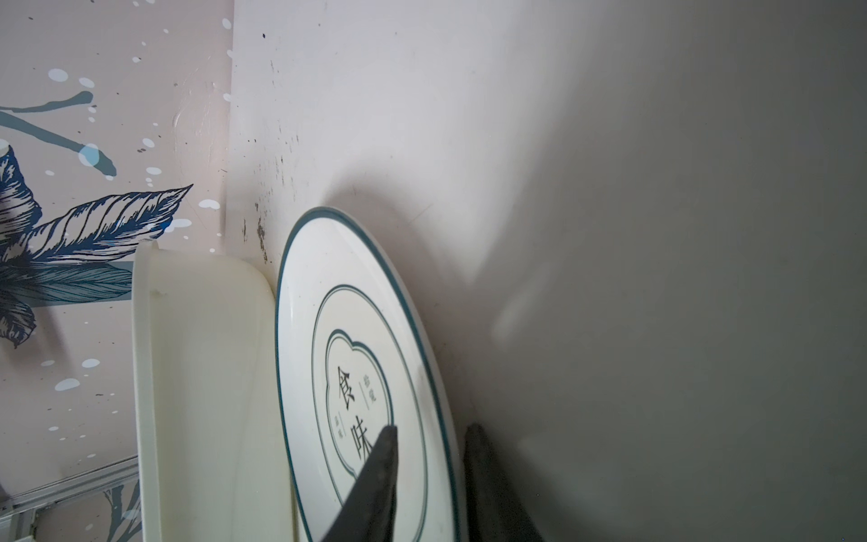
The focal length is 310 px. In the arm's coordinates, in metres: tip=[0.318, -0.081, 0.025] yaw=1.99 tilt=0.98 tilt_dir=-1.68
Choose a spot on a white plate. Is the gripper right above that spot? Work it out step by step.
White plate: pixel (359, 380)
Going straight down, the gripper lands at: (459, 425)
Gap right in the image ≈ -0.059 m
Gap up in the image ≈ -0.001 m
Image right, in the arm's axes = (cos(yaw), sin(yaw)) = (cos(1.99), sin(1.99)) = (-0.407, 0.913)
Image up, in the arm's axes = (-sin(yaw), cos(yaw)) = (-0.913, -0.407)
Move = gap right · image right + gap up · image up = -0.059 · (-0.407, 0.913) + (-0.001) · (-0.913, -0.407) = (0.025, -0.053) m
Goal = tip + move = (0.318, -0.081) + (0.025, -0.053) = (0.343, -0.134) m
Distance to move = √(0.025² + (-0.053)²) = 0.059 m
Lined up (within 0.02 m)? 0.059 ≥ 0.02, so no
